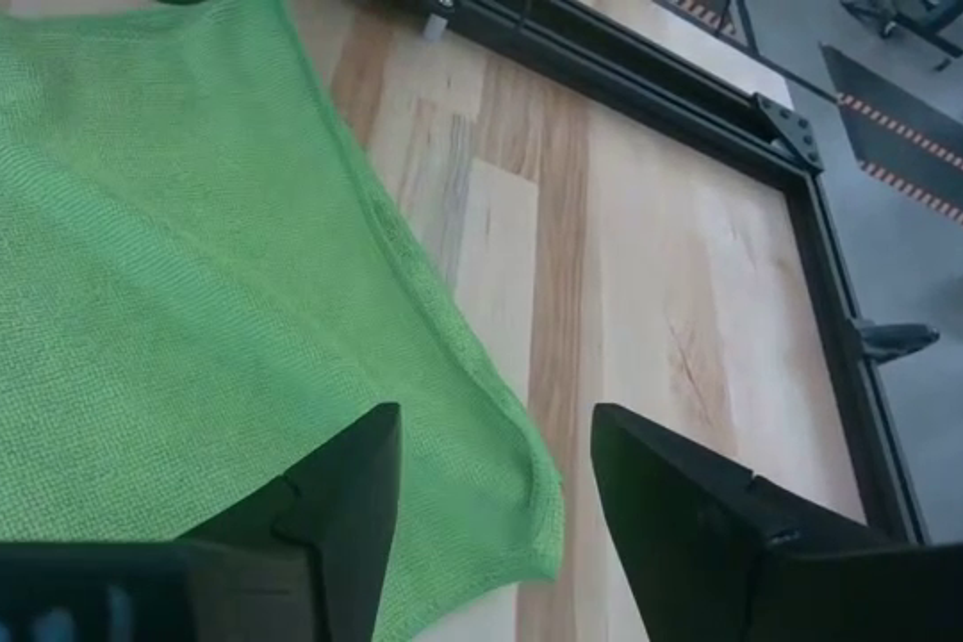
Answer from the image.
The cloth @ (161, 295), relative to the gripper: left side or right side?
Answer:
Left.
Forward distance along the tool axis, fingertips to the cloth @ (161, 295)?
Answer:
0.117 meters.
